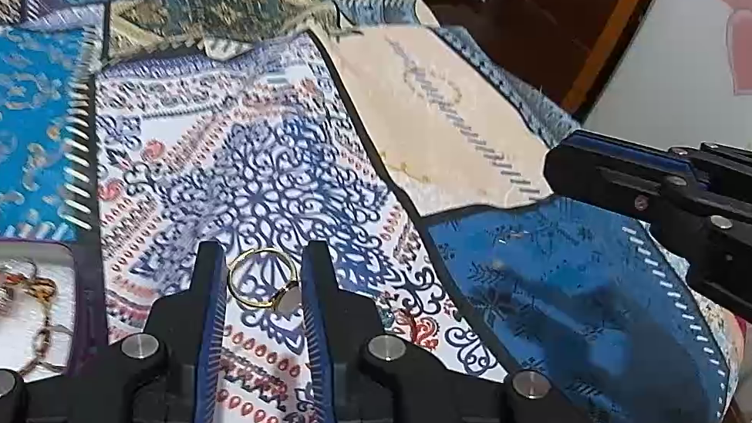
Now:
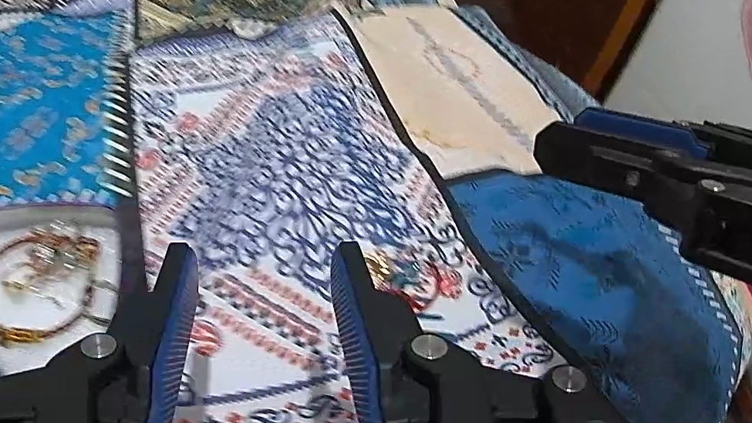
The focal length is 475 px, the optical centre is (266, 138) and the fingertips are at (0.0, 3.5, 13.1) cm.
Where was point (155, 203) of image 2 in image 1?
[117, 238]
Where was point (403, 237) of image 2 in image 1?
[377, 283]
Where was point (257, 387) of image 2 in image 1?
out of view
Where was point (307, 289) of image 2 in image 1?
[273, 340]
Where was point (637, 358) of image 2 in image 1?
[623, 408]
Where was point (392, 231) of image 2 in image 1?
[366, 277]
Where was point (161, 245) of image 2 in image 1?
[121, 283]
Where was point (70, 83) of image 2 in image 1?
[32, 105]
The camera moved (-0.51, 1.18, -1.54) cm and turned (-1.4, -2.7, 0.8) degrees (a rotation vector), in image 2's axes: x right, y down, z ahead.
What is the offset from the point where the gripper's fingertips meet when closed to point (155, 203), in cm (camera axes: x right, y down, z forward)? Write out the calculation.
Match in image 1: (117, 238)
Lens distortion: too large to triangulate
Depth by eye ~ 25.9 cm
Right of the camera ~ -6.2 cm
Down from the camera ~ 3.6 cm
From the fingertips = (right, down, depth) - fingertips = (-6.2, 3.6, 25.9) - (0.0, 3.5, 13.1) = (-6.2, 0.1, 12.8) cm
Is that point where the fingertips would close? no
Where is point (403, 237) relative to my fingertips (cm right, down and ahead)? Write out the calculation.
Match in image 1: (377, 283)
Lens distortion: too large to triangulate
Depth by eye ~ 21.1 cm
Right of the camera ~ 6.4 cm
Down from the camera ~ 4.6 cm
From the fingertips = (right, down, depth) - fingertips = (6.4, 4.6, 21.1) - (0.0, 3.5, 13.1) = (6.4, 1.1, 8.0) cm
Is that point where the fingertips would close? no
